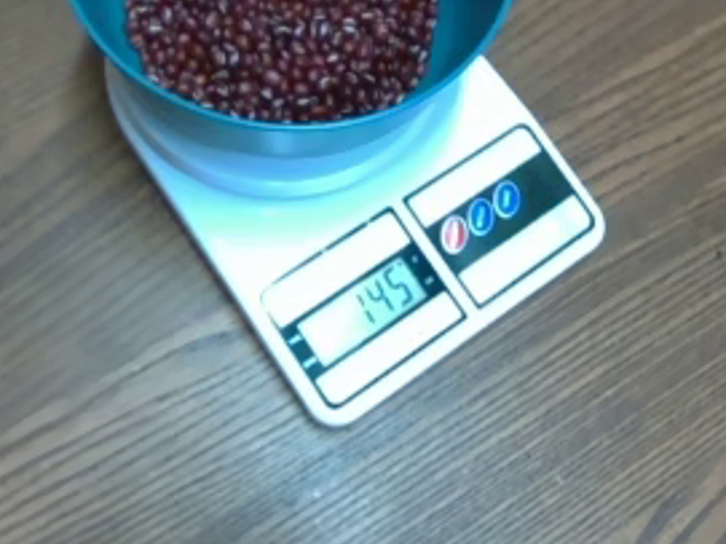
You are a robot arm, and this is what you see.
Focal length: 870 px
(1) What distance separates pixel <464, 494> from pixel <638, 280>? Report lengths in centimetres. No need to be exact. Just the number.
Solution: 12
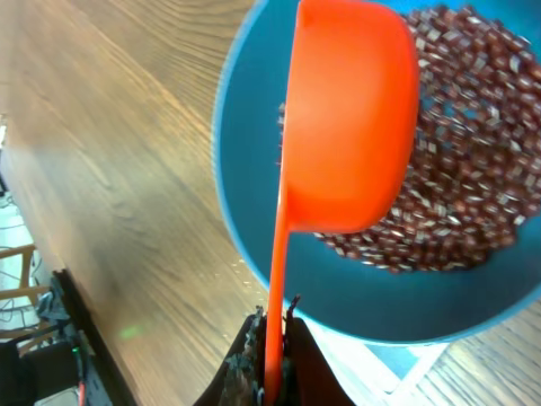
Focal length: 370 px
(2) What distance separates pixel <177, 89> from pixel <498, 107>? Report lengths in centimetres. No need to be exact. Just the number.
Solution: 32
